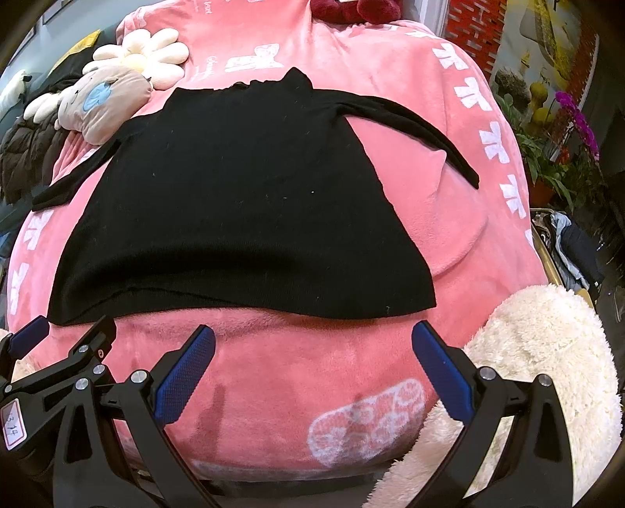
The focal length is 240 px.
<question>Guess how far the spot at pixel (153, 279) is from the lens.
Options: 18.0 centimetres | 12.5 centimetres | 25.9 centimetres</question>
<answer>18.0 centimetres</answer>
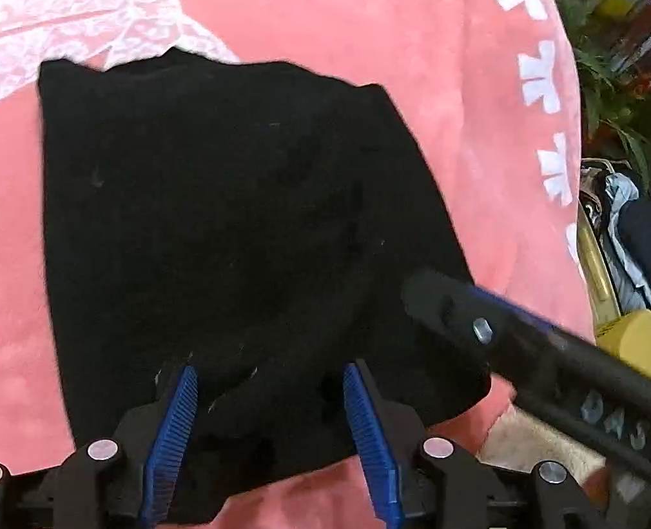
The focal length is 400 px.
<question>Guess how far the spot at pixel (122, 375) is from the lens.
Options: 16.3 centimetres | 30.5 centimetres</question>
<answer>16.3 centimetres</answer>
